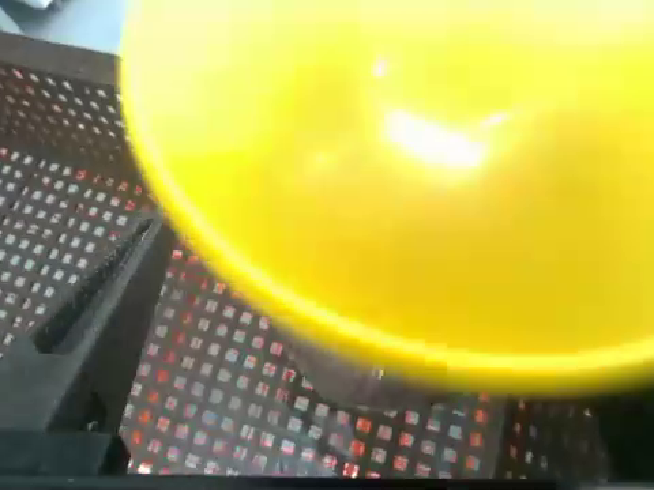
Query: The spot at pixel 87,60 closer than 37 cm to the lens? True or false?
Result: true
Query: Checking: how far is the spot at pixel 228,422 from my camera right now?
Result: about 23.5 cm
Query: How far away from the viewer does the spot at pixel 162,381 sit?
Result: about 24.6 cm
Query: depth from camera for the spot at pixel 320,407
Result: about 23.5 cm
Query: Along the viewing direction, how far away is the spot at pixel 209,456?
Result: about 23.0 cm
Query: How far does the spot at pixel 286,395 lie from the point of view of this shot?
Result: about 23.8 cm
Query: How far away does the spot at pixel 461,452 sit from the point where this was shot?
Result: about 22.2 cm
